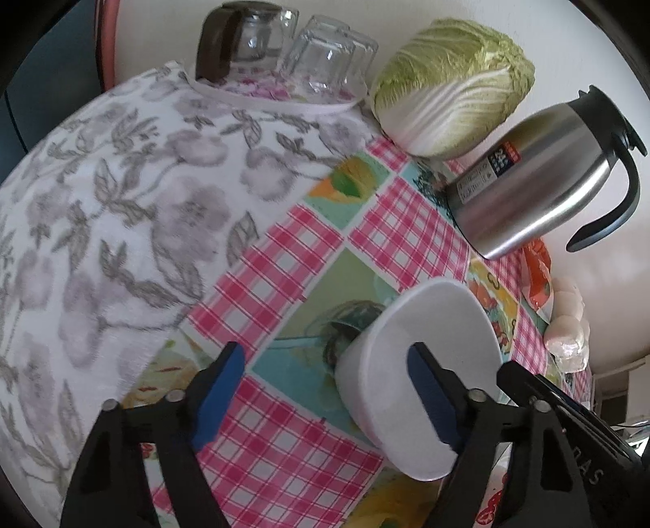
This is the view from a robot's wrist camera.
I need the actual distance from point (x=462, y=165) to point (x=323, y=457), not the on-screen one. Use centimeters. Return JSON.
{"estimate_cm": 44.7}
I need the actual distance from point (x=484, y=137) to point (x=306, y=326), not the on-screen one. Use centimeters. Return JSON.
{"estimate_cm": 28.6}
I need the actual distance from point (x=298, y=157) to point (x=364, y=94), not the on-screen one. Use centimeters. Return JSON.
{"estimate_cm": 18.2}
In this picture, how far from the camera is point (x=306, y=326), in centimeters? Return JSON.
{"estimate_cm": 16.4}
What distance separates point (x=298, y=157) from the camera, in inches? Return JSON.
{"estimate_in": 8.4}
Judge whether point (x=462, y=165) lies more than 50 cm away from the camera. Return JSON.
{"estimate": false}
